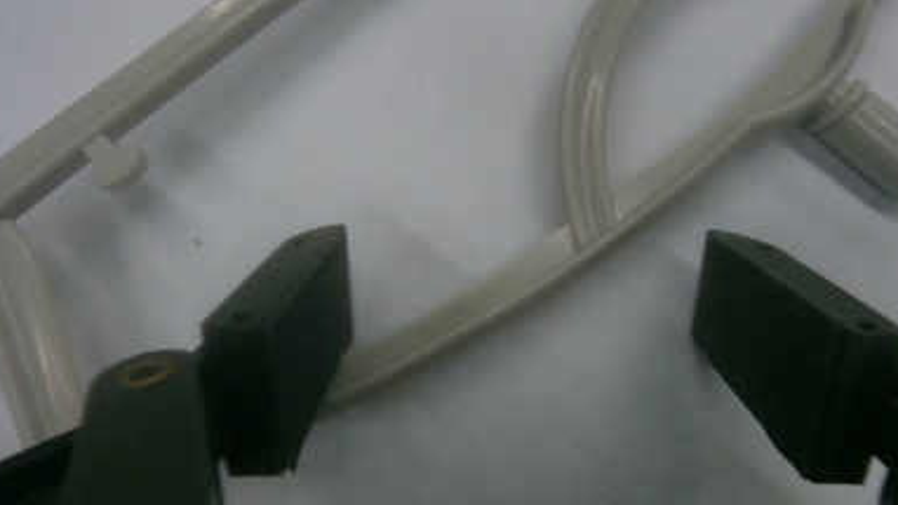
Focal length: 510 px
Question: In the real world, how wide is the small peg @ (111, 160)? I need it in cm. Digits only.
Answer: 1.1

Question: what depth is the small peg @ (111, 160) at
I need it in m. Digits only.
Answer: 0.108

